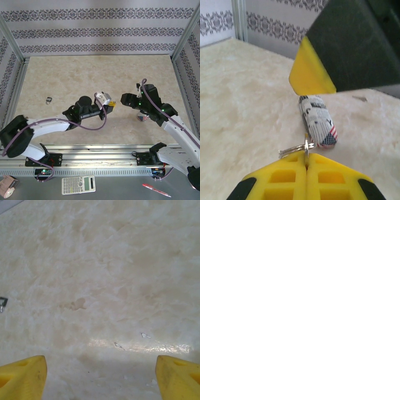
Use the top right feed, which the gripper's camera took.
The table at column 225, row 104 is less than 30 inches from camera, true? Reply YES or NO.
YES
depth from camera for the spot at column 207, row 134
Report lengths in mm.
Depth: 327 millimetres.
